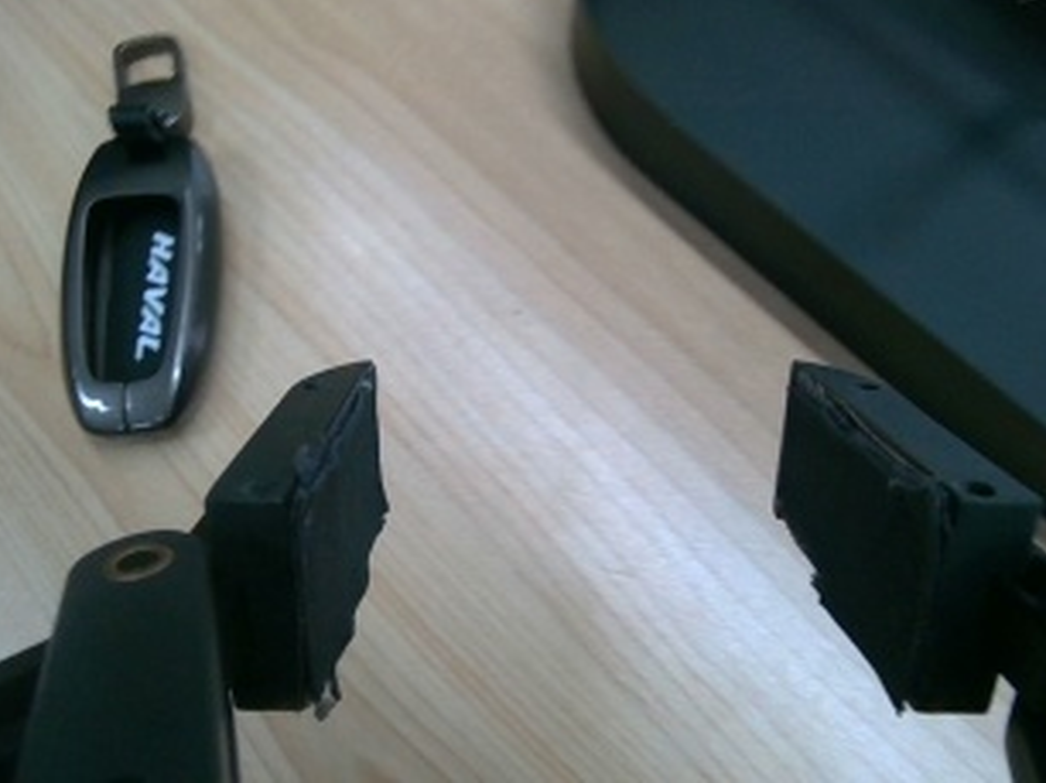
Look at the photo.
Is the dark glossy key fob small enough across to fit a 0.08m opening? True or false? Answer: True
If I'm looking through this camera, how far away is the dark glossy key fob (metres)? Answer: 0.197
